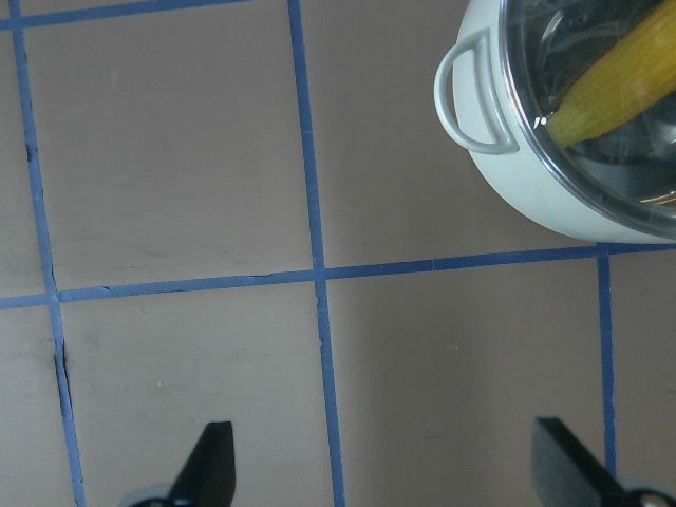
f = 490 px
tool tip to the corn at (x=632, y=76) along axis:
17.7 cm
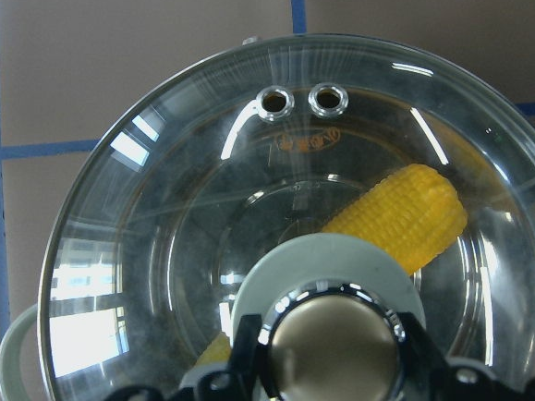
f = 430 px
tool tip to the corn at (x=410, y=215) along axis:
6.8 cm
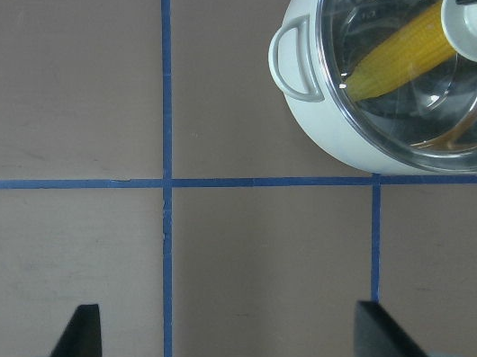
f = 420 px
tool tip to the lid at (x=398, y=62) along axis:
24.7 cm
